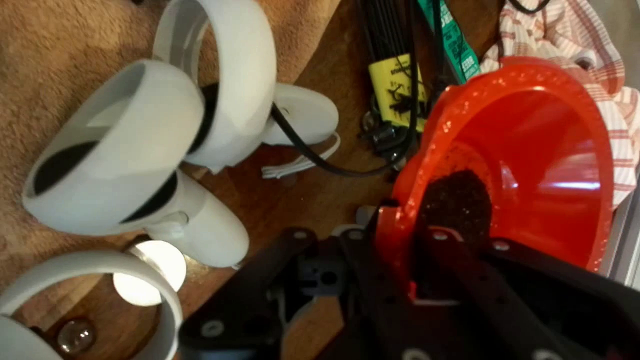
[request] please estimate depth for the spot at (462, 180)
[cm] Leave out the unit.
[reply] 18.9
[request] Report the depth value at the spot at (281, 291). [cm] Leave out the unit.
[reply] 10.7
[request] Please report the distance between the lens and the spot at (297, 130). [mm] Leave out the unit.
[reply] 255
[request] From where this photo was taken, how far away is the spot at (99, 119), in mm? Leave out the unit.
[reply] 210
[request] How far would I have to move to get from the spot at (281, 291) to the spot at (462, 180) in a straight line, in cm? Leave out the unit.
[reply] 12.2
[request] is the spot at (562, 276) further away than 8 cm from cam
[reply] Yep
